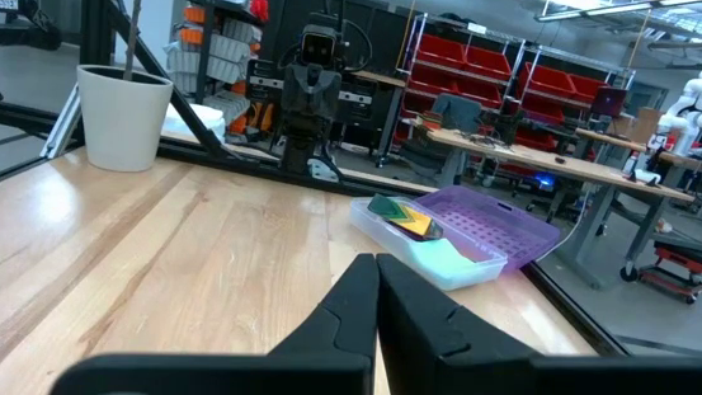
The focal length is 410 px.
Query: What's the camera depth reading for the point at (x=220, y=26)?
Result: Approx. 106.6 inches
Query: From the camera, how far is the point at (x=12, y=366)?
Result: Approx. 10.2 inches
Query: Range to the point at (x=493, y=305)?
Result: Approx. 20.1 inches
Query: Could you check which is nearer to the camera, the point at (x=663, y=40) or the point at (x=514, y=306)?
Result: The point at (x=514, y=306)
